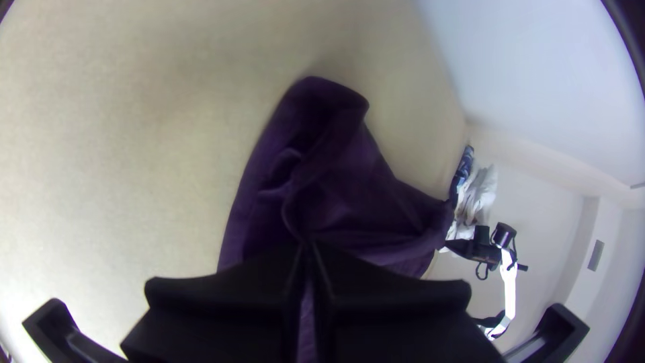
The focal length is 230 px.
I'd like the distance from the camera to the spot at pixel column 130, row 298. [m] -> 0.094 m
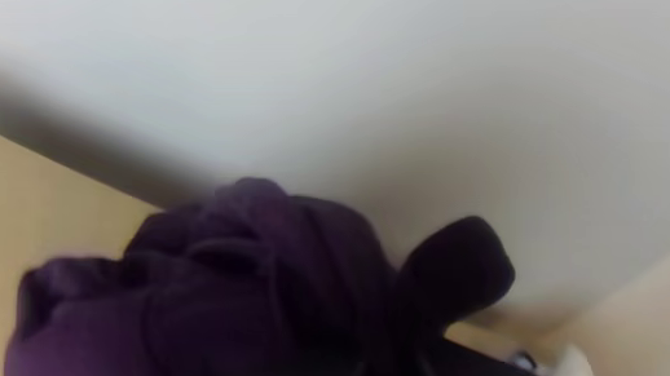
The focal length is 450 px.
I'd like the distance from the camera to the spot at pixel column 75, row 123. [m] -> 0.637 m
